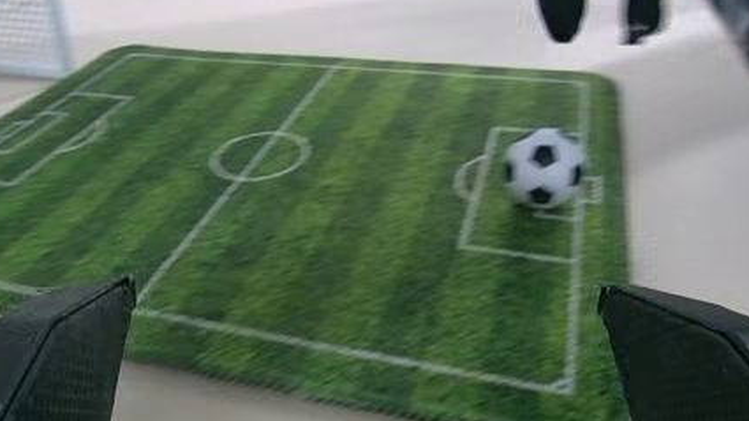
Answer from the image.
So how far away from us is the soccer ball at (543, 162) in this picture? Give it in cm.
20.0
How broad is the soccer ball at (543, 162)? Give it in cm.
2.2
